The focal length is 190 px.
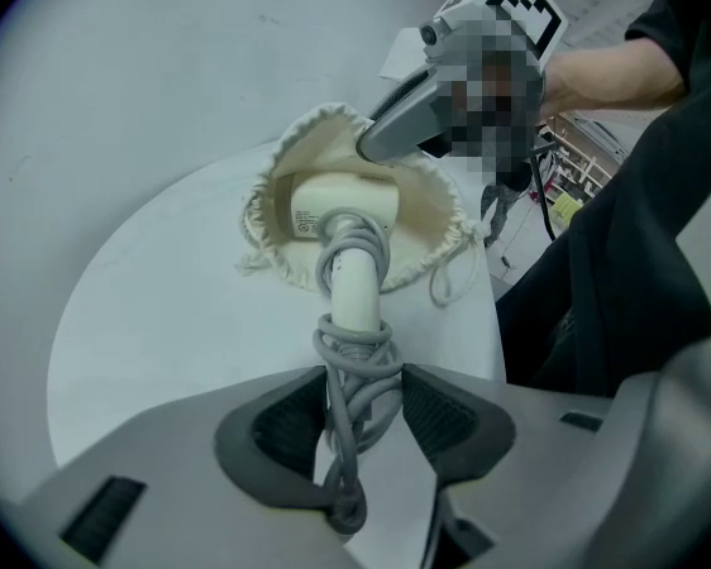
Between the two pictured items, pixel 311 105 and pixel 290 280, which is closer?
pixel 290 280

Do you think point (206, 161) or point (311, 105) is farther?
point (311, 105)

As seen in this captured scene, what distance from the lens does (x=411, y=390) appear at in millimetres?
86

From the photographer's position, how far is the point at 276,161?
119 millimetres

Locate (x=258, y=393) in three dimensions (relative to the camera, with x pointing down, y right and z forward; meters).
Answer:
(0.041, -0.036, 0.062)

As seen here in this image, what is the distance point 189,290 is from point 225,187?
202mm

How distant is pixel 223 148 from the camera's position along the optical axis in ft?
1.038

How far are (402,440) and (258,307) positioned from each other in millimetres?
152

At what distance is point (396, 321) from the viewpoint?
0.524 feet

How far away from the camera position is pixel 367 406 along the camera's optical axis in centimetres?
8.8

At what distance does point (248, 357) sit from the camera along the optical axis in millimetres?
131

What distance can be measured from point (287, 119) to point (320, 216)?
492 millimetres

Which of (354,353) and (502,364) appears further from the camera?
(502,364)

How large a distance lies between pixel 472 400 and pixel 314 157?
19.5 centimetres

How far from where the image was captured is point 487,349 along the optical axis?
0.153 metres

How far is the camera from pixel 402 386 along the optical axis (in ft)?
0.315

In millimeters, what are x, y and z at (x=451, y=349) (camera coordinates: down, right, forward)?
(58, 83, 152)

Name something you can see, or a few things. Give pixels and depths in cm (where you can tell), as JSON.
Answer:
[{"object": "grey power cord", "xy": [357, 359]}, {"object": "white plastic hair dryer", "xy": [344, 218], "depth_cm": 15.5}, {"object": "bag", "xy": [438, 213]}]
